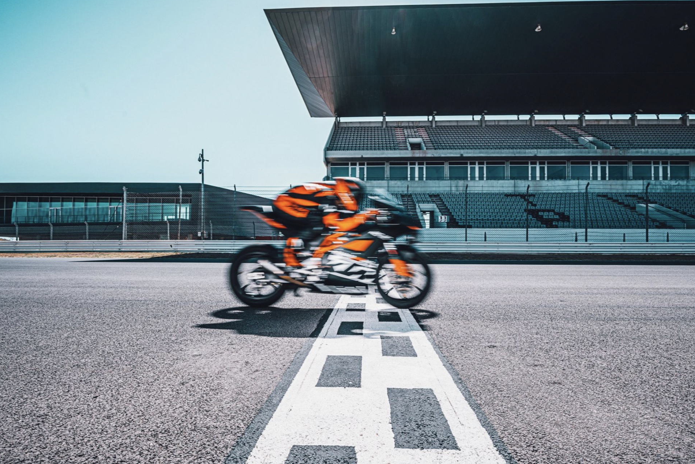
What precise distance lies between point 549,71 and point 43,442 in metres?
35.5

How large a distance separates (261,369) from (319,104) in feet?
126

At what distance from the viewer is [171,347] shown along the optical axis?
2.78 m

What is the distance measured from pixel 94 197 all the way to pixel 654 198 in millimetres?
43647

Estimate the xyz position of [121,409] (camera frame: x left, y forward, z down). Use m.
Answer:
(0.98, 1.76, 0.77)

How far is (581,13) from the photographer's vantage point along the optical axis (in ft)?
84.3

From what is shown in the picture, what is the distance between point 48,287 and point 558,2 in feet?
98.2

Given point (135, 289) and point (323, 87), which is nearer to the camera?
point (135, 289)

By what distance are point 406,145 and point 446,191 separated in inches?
281

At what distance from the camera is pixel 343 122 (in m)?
39.3

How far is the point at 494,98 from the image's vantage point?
34697mm

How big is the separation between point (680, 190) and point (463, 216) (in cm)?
1707

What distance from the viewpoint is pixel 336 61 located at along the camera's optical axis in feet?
101

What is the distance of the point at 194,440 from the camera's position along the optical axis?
1460 millimetres

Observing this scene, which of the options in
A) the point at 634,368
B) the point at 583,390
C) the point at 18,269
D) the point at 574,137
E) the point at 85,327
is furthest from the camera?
the point at 574,137

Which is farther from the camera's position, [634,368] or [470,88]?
[470,88]

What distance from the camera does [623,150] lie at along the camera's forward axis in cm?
3187

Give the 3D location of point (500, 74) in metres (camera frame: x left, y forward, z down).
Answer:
(-11.55, 31.08, -11.87)

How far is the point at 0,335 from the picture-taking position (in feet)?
10.2

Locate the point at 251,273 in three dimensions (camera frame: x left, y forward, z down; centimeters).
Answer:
(105, 448, 46)

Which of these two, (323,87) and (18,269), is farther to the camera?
(323,87)

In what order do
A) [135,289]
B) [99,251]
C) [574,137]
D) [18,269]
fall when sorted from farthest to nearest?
[574,137] > [99,251] > [18,269] > [135,289]

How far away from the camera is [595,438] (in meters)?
1.46
